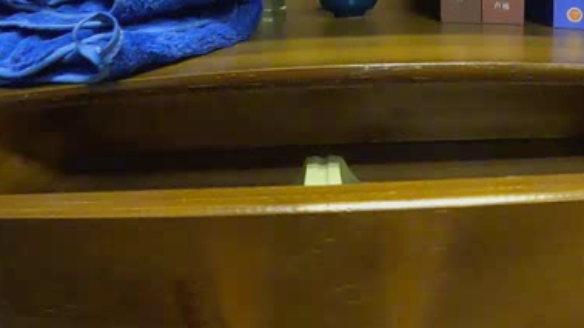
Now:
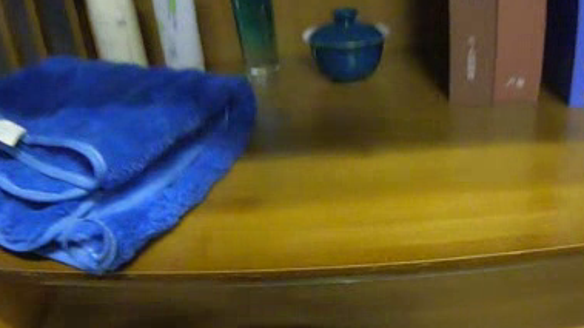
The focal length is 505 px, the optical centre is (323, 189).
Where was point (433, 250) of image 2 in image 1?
[426, 65]
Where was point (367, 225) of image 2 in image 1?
[362, 58]
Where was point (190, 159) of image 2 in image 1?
[200, 23]
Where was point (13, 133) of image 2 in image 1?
out of view
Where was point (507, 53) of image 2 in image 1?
out of view
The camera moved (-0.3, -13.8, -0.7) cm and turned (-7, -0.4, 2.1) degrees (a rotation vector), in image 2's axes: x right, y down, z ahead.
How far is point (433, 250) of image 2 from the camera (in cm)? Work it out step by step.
Match in image 1: (426, 65)
Lens distortion: too large to triangulate
Depth by eye ≈ 24.3 cm
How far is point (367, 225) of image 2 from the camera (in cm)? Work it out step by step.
Match in image 1: (362, 58)
Lens distortion: too large to triangulate
Depth by eye ≈ 26.6 cm
